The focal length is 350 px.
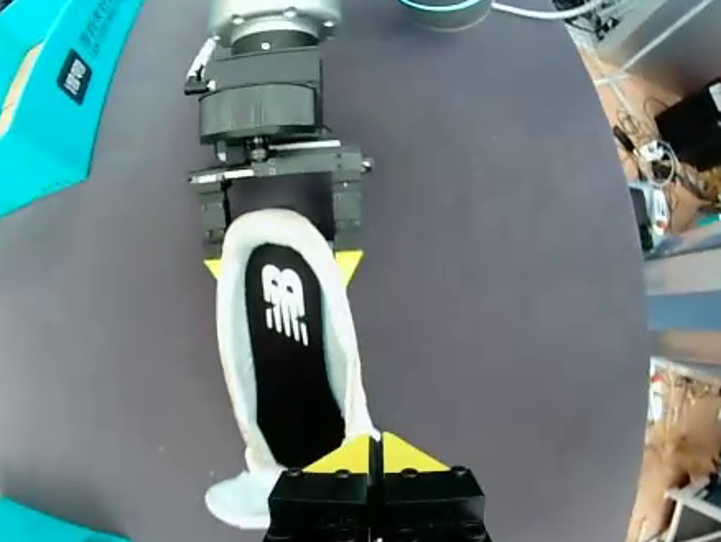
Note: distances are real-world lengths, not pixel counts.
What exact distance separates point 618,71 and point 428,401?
2098mm

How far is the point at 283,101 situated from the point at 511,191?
9.65 inches

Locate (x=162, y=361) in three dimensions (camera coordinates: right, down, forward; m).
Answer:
(-0.185, 0.080, 0.278)

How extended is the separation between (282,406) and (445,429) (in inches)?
5.88

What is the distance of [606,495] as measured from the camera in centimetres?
28.3

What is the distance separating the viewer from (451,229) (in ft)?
1.027

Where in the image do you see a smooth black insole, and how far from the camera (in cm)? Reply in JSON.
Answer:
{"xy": [290, 351], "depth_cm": 25.1}

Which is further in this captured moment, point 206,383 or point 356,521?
point 206,383

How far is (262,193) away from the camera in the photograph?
0.306 m

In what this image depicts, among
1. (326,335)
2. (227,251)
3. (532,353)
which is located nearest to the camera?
(227,251)

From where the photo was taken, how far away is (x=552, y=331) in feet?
1.005

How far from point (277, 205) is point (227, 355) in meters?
0.146

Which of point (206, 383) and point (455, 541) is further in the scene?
point (206, 383)

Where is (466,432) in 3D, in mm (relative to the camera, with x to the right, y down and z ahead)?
(98, 148, 287)

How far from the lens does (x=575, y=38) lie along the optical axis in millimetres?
1329

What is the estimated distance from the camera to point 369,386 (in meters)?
0.288

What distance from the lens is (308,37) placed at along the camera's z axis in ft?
0.643

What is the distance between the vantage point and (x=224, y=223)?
245 millimetres
